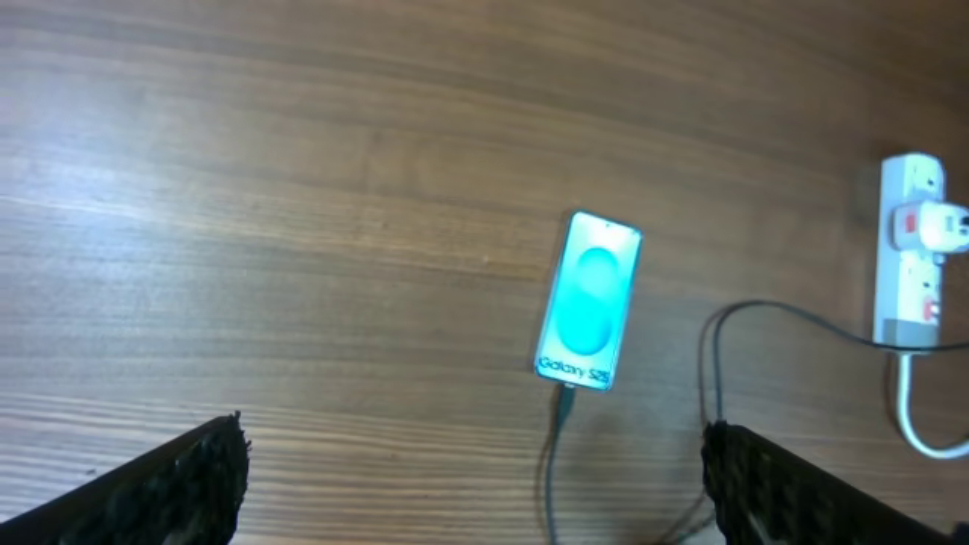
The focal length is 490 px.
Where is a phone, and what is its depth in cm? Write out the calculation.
Position in the image: (577, 355)
Endpoints: (570, 383), (609, 220)
Size in the image = √((609 − 570)² + (383 − 220)²) = 168 px
Physical size ≈ 14.6 cm
Depth = focal length × physical size / size in the image = 490 × 14.6 / 168 = 42.6 cm
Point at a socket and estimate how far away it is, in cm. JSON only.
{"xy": [913, 173], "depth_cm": 50.5}
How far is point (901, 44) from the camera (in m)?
0.55
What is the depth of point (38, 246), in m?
0.33
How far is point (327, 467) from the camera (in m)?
0.37
